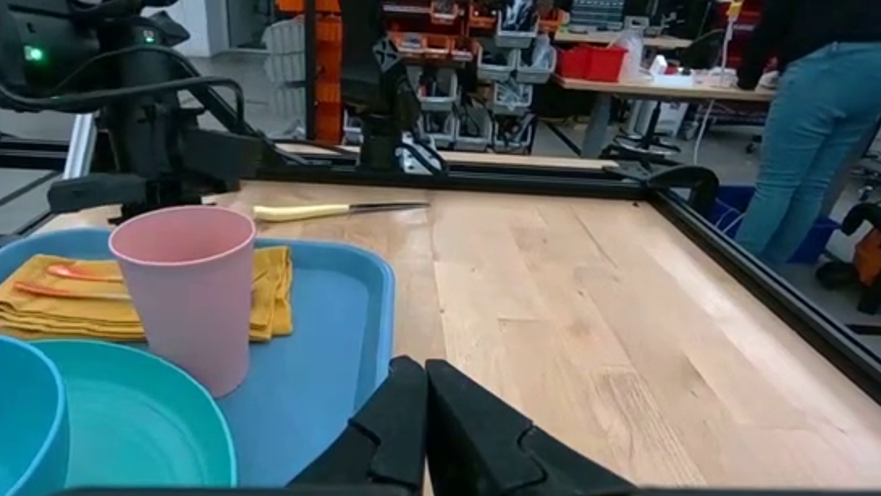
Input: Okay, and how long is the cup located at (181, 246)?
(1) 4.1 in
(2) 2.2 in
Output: 1
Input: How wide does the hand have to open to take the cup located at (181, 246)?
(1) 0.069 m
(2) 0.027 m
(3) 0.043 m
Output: 1
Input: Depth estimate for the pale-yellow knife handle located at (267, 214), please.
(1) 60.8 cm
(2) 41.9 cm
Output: 1
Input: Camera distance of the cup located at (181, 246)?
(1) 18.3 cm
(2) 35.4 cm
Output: 2
